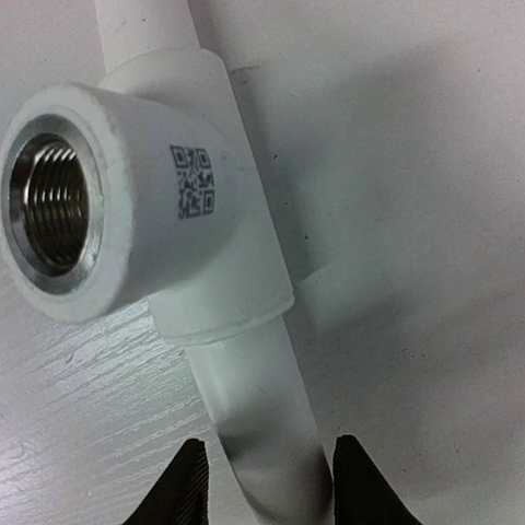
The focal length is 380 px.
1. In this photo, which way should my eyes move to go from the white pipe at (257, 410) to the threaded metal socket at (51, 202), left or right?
left
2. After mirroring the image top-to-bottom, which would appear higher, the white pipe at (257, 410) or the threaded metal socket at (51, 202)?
the white pipe
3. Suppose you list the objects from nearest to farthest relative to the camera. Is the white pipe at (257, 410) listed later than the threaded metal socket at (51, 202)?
yes
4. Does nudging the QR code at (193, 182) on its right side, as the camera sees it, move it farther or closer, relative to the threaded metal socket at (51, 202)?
closer
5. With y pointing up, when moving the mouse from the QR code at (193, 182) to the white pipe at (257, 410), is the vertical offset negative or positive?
negative
